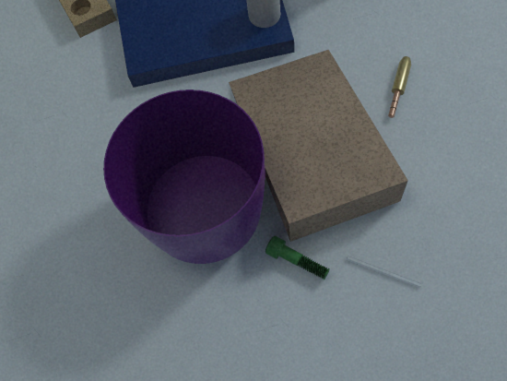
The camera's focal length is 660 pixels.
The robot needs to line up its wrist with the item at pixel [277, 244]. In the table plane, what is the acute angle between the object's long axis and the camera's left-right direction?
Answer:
roughly 30 degrees
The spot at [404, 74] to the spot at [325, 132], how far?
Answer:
roughly 4 inches
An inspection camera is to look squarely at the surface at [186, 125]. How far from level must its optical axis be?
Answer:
roughly 5 degrees
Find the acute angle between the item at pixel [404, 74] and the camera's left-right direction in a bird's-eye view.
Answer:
roughly 72 degrees
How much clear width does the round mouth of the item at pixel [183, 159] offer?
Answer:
roughly 5 inches
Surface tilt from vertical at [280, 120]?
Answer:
roughly 74 degrees
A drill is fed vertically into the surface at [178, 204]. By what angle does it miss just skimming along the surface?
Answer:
roughly 90 degrees
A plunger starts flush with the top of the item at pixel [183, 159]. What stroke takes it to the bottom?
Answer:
roughly 4 inches
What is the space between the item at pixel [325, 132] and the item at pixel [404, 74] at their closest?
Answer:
roughly 1 inch
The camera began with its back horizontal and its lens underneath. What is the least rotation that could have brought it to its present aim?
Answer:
roughly 22 degrees
